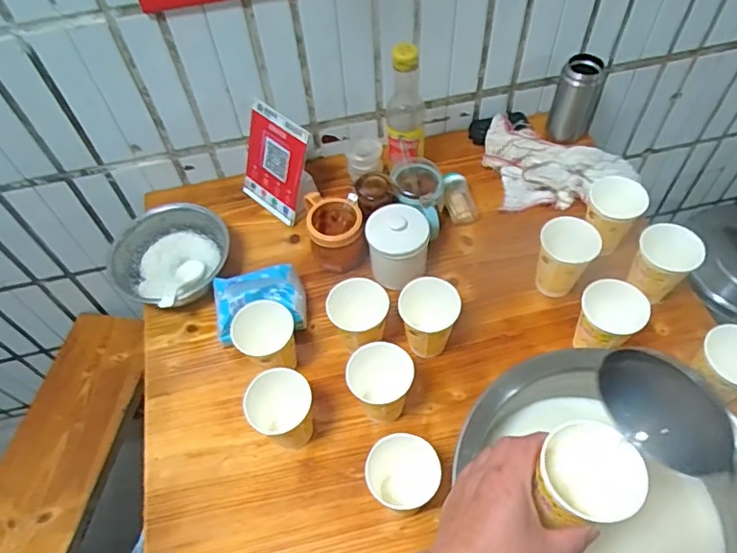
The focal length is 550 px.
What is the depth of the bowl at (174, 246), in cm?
85.2
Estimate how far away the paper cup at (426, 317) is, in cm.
73.4
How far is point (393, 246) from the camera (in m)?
0.758
